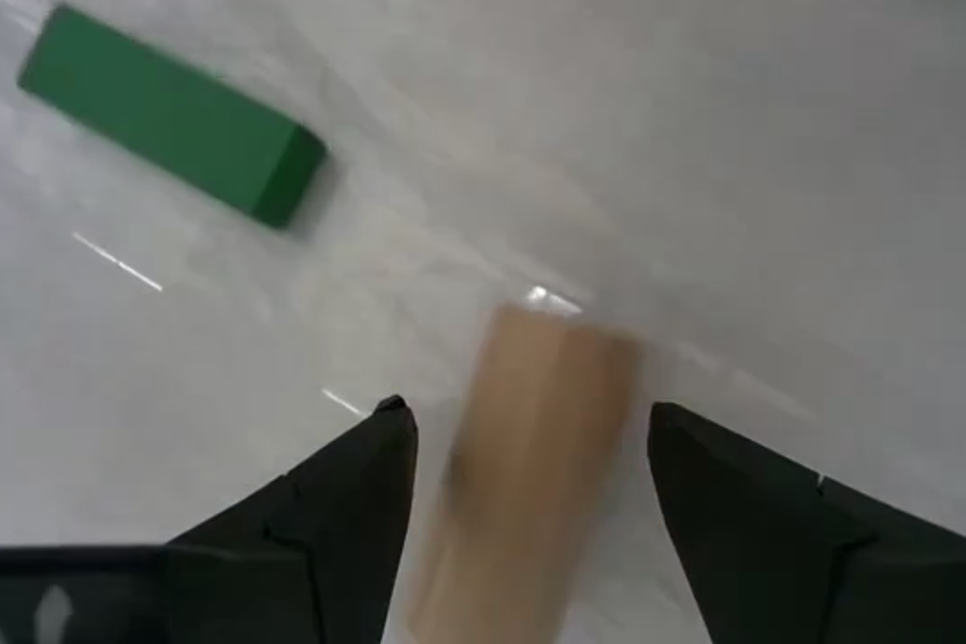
Question: What tool-frame translation puts the tip on the green bar near (174,115) in m?
Answer: Left by 0.085 m, up by 0.054 m, forward by 0.054 m

Question: Tell me how much farther the gripper must advance to line up with the tan cylinder near (522,465). Give it in m.
Answer: Around 0.005 m

Question: What would it take, sideways and vertically, for the arm to point at the tan cylinder near (522,465) in m?
Answer: Left by 0.002 m, down by 0.012 m

